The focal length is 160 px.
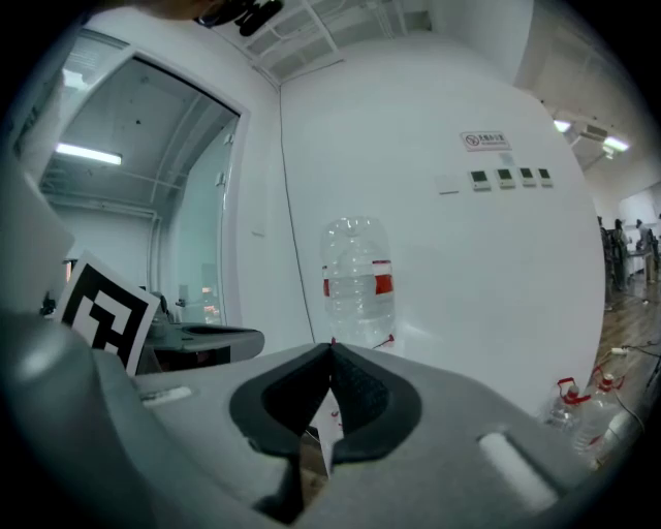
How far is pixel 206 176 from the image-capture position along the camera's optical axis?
35.15 inches

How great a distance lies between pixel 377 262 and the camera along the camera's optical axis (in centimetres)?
46.6

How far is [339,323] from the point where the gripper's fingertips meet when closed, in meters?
0.429

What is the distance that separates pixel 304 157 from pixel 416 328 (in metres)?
1.110

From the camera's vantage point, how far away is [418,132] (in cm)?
57.6

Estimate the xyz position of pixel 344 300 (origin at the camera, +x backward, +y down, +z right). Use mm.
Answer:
(-483, 115, 41)

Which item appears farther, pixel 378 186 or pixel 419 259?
pixel 378 186

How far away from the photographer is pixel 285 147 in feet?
3.051

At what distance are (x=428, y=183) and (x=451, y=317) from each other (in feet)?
1.907

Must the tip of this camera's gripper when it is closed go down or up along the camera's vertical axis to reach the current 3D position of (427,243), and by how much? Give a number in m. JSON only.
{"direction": "up", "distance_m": 0.138}

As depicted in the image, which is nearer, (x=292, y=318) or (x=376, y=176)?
(x=376, y=176)

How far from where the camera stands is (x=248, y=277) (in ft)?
2.652

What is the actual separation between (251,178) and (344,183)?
61.2 centimetres

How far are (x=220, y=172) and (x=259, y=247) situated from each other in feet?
1.827

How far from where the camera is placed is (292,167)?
0.886m

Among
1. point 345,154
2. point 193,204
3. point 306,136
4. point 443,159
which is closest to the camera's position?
point 443,159

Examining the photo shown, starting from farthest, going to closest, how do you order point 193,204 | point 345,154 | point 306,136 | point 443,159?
point 193,204, point 306,136, point 345,154, point 443,159

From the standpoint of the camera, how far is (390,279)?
1.624ft

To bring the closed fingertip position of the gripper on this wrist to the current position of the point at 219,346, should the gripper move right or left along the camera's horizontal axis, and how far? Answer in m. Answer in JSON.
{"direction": "left", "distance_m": 0.092}

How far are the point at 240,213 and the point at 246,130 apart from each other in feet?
2.135

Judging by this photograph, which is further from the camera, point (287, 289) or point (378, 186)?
point (287, 289)

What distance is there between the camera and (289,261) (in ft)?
2.830

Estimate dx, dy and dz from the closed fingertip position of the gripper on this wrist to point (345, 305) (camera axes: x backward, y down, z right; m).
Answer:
(-0.377, 0.079, 0.051)

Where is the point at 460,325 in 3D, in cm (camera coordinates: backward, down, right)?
(-50.9, 25.7, 53.1)

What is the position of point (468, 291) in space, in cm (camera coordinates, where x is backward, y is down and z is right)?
(-50.3, 11.4, 55.1)

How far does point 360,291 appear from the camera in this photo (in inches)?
18.22

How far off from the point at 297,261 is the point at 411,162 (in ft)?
2.484
